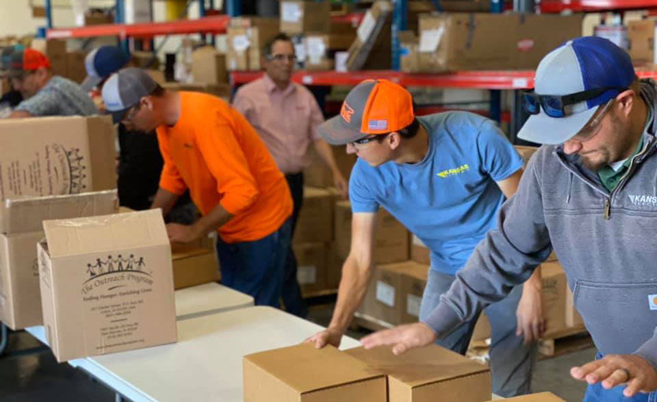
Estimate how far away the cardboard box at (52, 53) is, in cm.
712.9
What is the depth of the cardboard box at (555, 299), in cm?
428.9
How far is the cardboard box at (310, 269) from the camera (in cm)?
525.0
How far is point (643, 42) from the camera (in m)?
4.078
